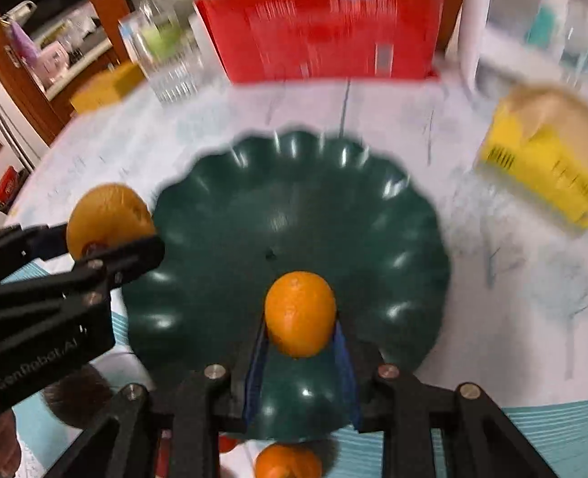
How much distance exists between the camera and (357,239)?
0.646ft

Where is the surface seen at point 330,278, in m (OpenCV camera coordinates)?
(0.025, 0.027, 0.186)

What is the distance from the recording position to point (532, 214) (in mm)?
189

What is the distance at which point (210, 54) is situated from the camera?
36.0cm

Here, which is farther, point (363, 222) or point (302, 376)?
point (363, 222)

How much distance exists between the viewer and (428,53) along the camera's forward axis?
26.1 cm

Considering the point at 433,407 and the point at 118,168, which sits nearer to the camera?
the point at 433,407

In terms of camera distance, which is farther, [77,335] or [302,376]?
[302,376]

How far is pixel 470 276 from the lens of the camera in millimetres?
176

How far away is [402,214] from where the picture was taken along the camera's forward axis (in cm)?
18.9

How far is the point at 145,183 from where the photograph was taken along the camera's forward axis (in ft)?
0.906

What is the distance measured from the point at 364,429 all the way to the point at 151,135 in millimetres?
390

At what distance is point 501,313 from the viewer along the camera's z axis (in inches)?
6.18

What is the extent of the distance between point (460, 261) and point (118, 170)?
0.389 meters

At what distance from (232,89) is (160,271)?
278mm

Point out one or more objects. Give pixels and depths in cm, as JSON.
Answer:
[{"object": "tangerine", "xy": [288, 470], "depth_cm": 10.8}, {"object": "green plate", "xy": [217, 216], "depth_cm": 22.6}]

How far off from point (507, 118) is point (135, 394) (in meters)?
0.314

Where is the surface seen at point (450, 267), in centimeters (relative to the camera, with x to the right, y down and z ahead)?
(9.9, 1.8, 15.4)
